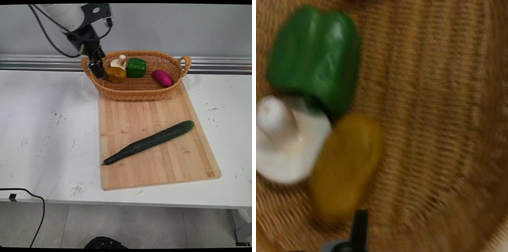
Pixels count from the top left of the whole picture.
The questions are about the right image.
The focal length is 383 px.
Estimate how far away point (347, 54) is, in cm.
31.8
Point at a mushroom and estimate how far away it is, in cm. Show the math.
Pixel: (286, 141)
Edge pixels: (265, 177), (303, 100)
Apparent size = sqrt((303 - 265)^2 + (177 - 100)^2) = 86 px
True size: about 7.2 cm
Distance from the camera = focal length * true size / apparent size = 383 * 7.2 / 86 = 32.1 cm
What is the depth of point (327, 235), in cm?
32.7
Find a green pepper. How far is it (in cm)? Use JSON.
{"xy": [316, 55], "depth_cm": 30.6}
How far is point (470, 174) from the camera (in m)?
0.320
